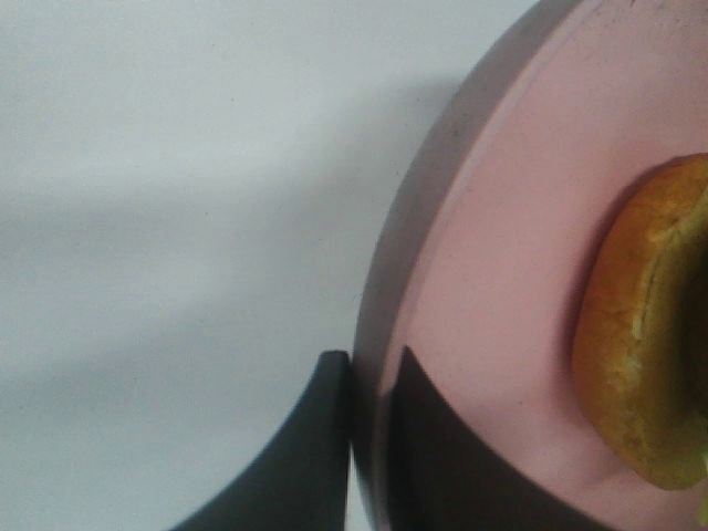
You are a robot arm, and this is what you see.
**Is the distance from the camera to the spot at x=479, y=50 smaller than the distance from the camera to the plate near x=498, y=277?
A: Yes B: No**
B: No

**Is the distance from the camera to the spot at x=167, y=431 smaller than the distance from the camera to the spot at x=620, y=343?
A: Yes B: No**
B: No

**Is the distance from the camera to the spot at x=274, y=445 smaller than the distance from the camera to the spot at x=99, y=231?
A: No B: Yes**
B: Yes

